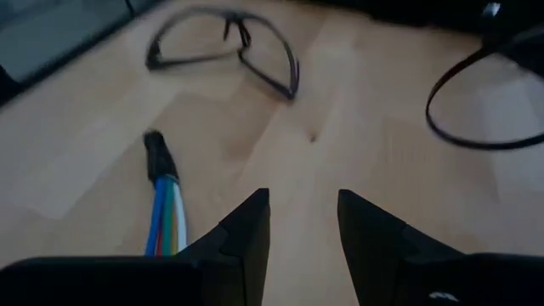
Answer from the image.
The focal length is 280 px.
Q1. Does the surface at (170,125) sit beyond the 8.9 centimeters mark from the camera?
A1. yep

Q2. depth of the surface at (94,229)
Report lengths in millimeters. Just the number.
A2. 162

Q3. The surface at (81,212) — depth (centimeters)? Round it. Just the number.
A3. 17

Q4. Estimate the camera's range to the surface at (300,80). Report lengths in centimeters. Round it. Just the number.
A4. 26

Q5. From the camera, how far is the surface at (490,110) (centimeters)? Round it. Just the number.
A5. 25

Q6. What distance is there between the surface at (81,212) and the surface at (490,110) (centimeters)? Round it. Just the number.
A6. 33

